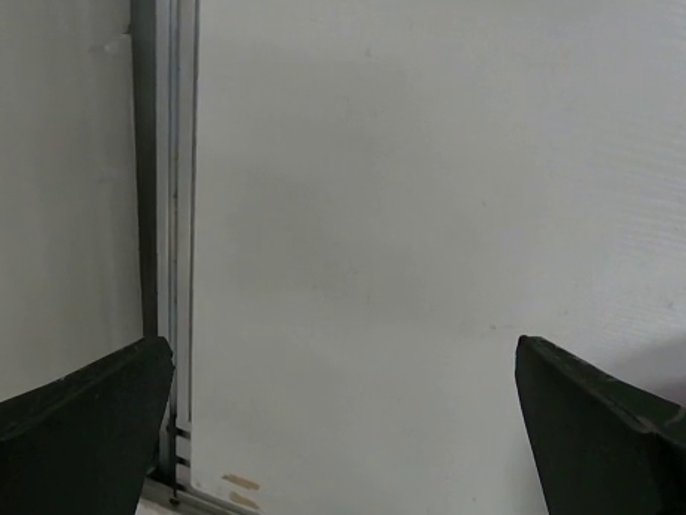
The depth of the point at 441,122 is 31 centimeters.
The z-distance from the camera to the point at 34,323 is 38 centimeters.
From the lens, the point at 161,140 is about 40 centimeters away.
